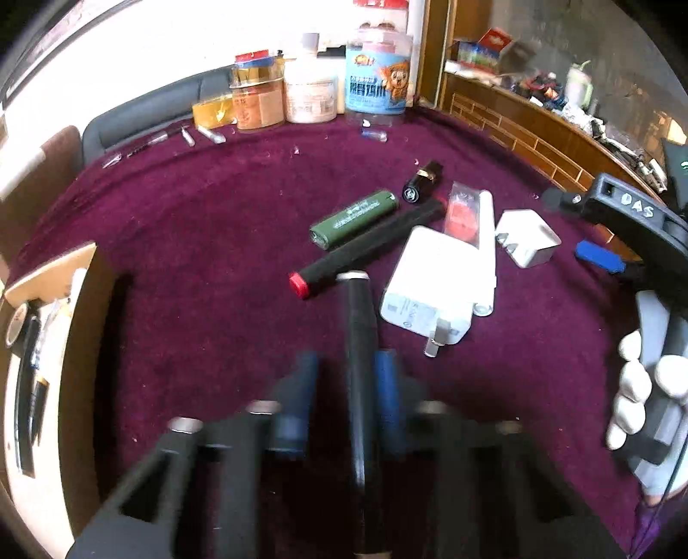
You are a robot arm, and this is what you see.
Which of the spot at (293, 170) or the spot at (459, 313) is the shorter distance from the camera?
A) the spot at (293, 170)
B) the spot at (459, 313)
Answer: B
How far is the spot at (216, 317) from where the picture was taken?
A) 142 millimetres
B) 79 millimetres
Answer: A
What's the spatial distance between the spot at (459, 313) and the spot at (516, 295)?
A) 79 millimetres
B) 47 millimetres
C) 227 millimetres
D) 134 millimetres
Answer: A
the depth at the spot at (213, 360)?
A) 126 millimetres
B) 265 millimetres
C) 559 millimetres
Answer: A
Need depth of the spot at (516, 295) from the camera.
A) 161 millimetres
B) 272 millimetres
Answer: A
Distance of the spot at (385, 86) from the lens?
A) 1966 millimetres
B) 548 millimetres
C) 1038 millimetres
D) 289 millimetres
Answer: D
